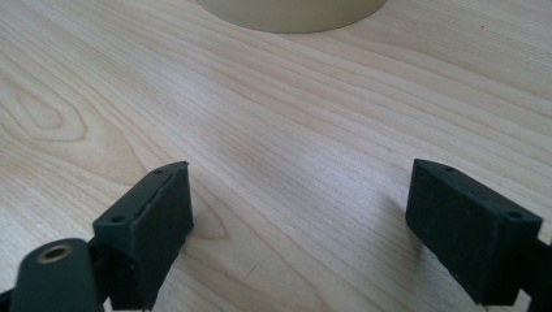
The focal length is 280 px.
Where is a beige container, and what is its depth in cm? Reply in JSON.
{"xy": [267, 16], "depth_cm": 14.3}
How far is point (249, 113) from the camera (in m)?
0.124
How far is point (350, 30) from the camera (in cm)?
15.1
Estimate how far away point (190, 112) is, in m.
0.124
